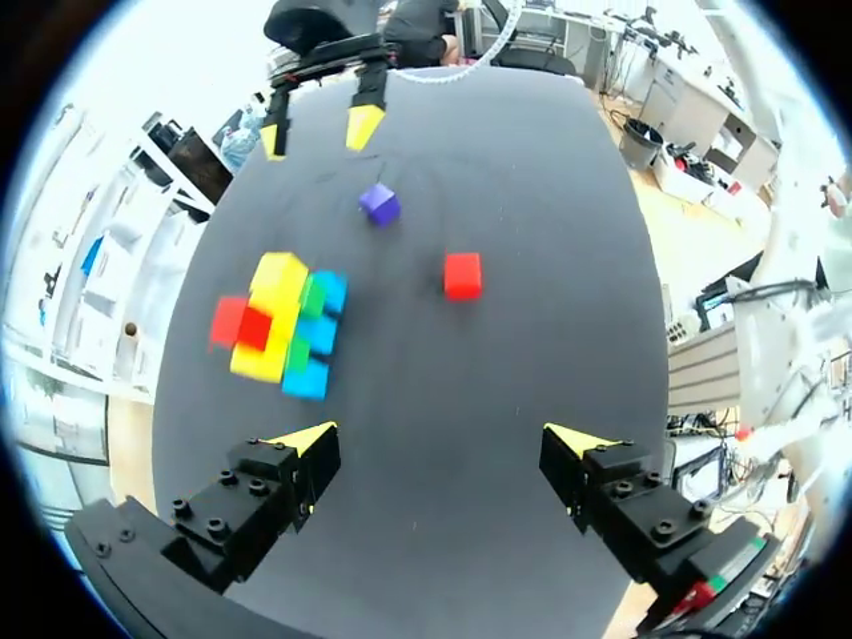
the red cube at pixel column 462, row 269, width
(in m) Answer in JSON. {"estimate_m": 0.030}
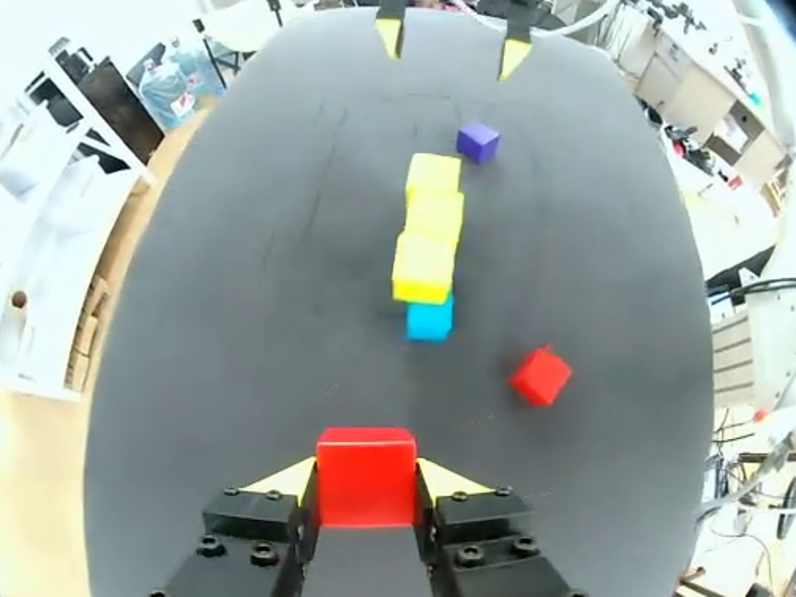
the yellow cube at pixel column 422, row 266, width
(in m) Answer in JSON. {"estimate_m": 0.033}
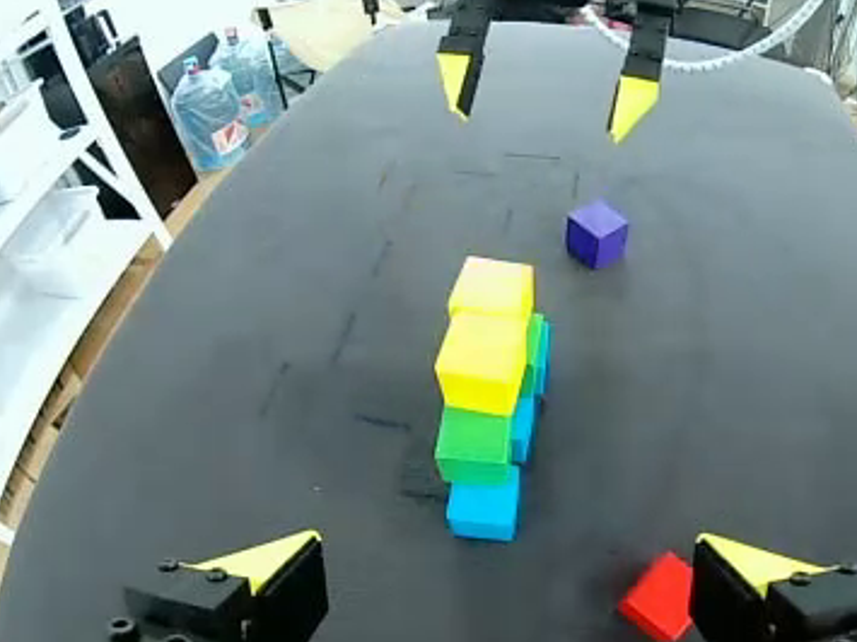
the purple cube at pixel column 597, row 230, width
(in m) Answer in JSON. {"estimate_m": 0.041}
